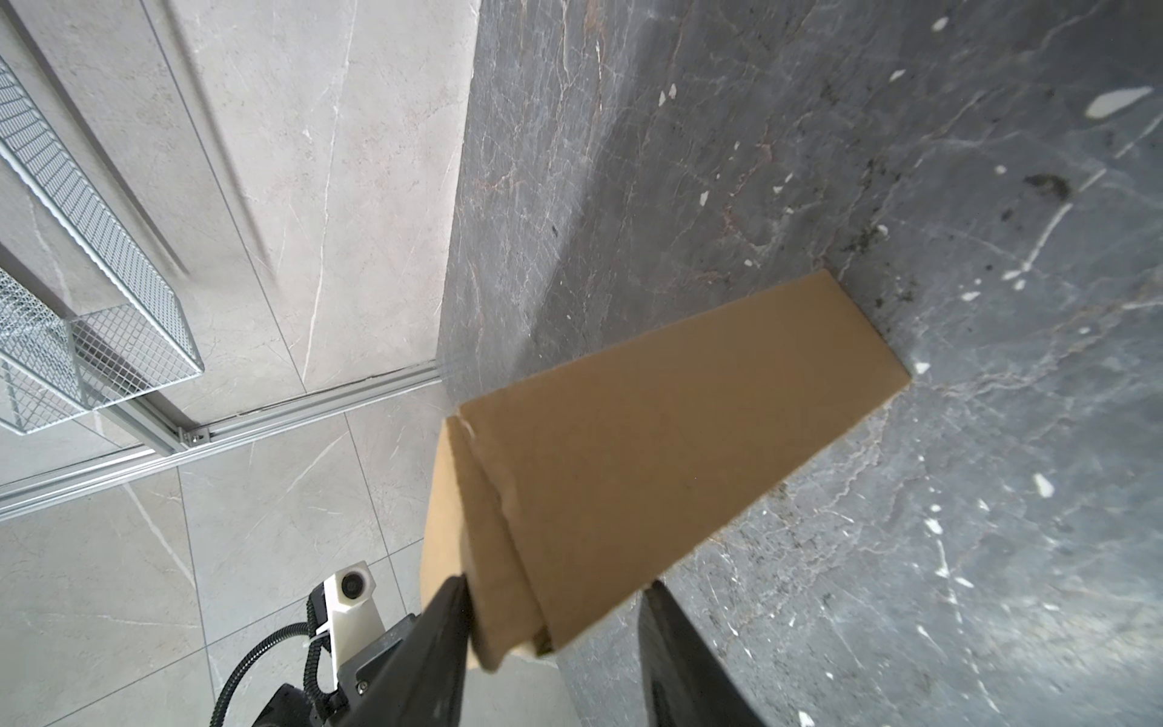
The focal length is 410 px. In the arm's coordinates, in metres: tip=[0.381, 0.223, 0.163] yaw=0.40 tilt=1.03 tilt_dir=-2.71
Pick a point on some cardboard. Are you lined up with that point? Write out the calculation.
Cardboard: pixel (595, 465)
Going straight down, the gripper lands at: (870, 400)
Offset right in the picture ~ -0.006 m
Offset up in the picture ~ 0.026 m, after correcting for the viewing angle (in raw pixels, the point is below the landing spot)
Picture right, in the arm's axes = (cos(yaw), sin(yaw)) = (cos(0.40), sin(0.40)) = (0.921, 0.389)
Picture up, in the arm's axes = (-sin(yaw), cos(yaw)) = (-0.389, 0.921)
Move = offset right * picture right + offset up * picture up = -0.006 * (0.921, 0.389) + 0.026 * (-0.389, 0.921) = (-0.016, 0.022) m
Goal = tip + move = (0.381, 0.223) + (-0.016, 0.022) = (0.365, 0.245) m
Length of the move = sqrt((-0.016)**2 + 0.022**2) = 0.027 m
Lined up (within 0.02 m)? 0.027 >= 0.02, so no
